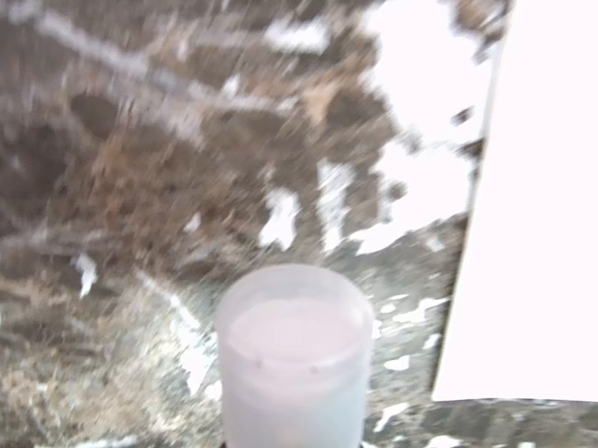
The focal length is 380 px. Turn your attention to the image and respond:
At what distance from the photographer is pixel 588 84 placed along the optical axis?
0.179 metres

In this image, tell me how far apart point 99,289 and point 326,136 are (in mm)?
109

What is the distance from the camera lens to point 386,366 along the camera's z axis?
0.598 feet

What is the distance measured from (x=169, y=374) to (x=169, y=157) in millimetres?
87

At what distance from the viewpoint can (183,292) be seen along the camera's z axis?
0.510ft

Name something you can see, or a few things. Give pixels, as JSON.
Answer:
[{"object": "white glue stick", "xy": [295, 354]}]

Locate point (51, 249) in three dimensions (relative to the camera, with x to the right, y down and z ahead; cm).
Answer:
(-9.6, 0.9, 14.2)

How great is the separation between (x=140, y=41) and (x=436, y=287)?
158 millimetres

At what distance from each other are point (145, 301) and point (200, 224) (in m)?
0.038

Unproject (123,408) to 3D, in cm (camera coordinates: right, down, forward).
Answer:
(-7.7, 7.5, 15.8)

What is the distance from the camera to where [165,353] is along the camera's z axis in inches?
6.21

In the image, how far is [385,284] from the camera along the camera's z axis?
0.175 m

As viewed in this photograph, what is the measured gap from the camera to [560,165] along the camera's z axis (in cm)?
18.3

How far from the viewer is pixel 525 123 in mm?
176

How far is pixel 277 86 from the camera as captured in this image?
15.1 cm

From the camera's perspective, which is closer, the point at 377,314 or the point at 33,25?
the point at 33,25

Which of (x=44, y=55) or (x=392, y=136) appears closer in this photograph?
(x=44, y=55)
